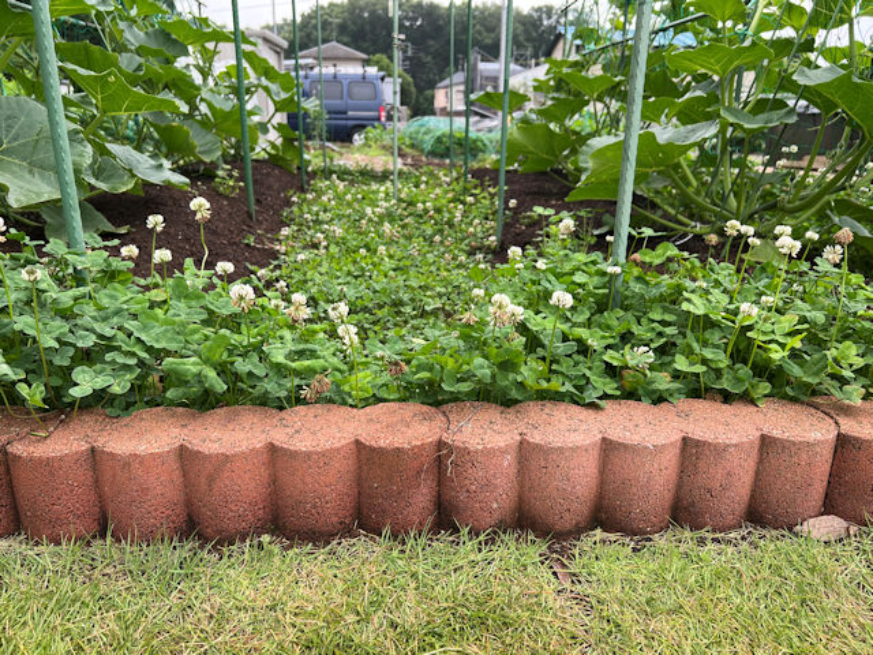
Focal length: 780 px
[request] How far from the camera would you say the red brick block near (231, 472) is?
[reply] Looks like 79.1 cm.
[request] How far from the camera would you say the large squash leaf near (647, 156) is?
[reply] Looks like 121.4 cm.
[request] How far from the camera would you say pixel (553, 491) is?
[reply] Looks like 81.6 cm.
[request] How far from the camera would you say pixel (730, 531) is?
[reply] Looks like 84.4 cm.
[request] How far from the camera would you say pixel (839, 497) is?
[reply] Looks like 85.4 cm.
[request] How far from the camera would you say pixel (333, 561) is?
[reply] Looks like 78.1 cm.
